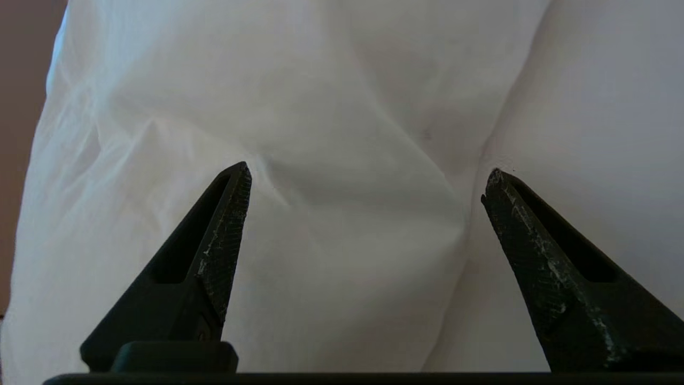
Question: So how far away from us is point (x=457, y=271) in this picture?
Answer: 14.3 cm

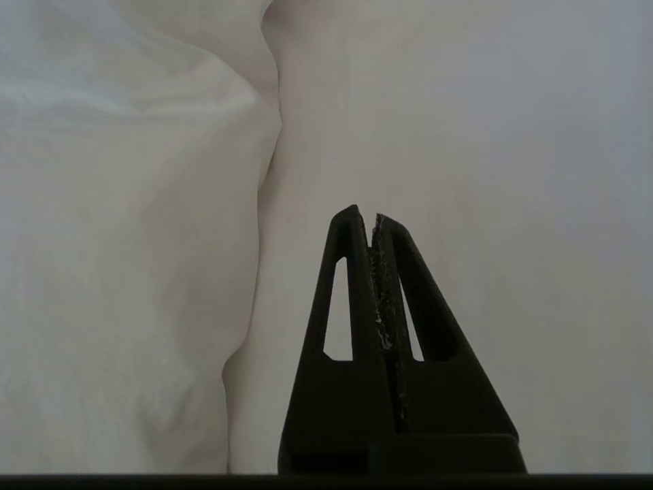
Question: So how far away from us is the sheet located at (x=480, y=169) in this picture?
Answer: 20.4 cm

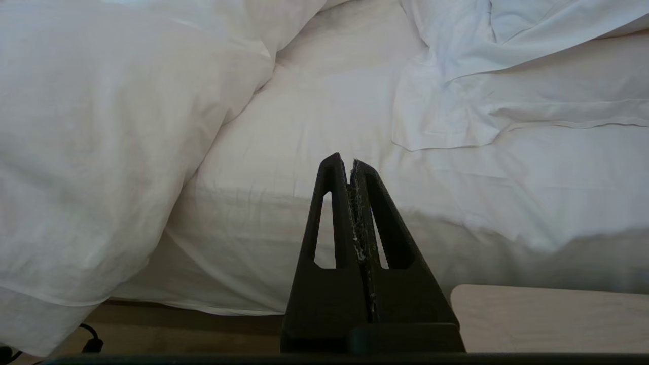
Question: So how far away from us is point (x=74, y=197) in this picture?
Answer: 27.6 cm

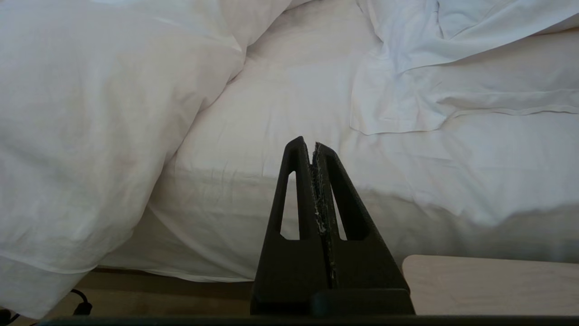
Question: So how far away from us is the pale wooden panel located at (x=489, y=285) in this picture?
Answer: 30.2 cm

